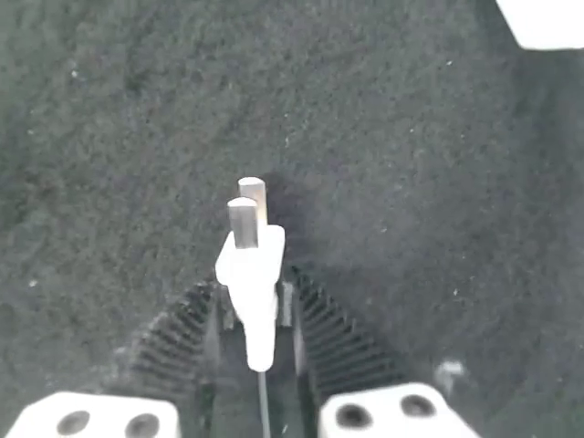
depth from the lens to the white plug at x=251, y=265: 11 cm
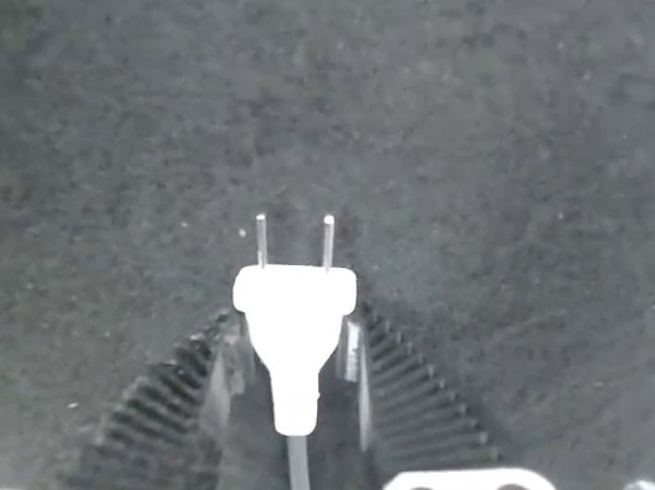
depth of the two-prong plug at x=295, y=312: 11 cm
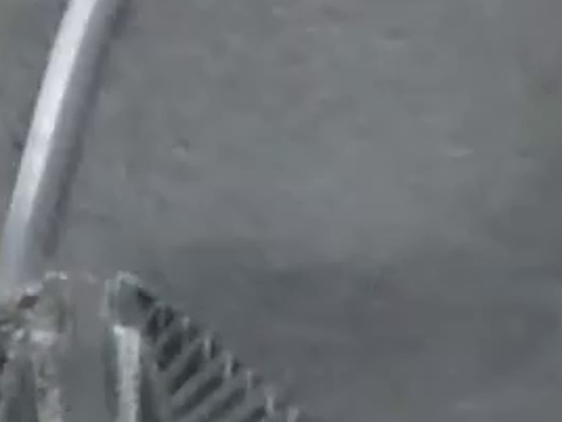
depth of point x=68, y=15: 13 cm
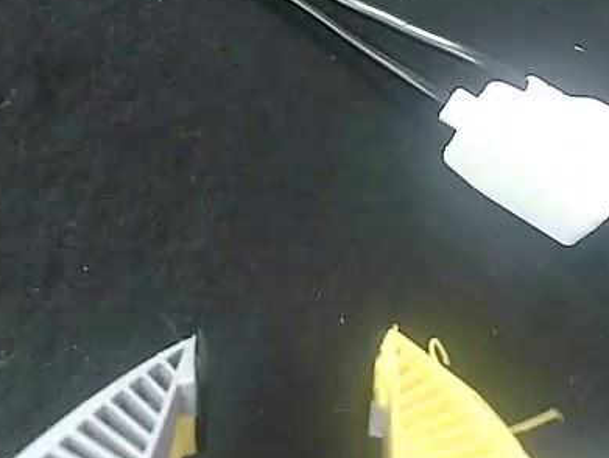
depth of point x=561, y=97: 22 cm
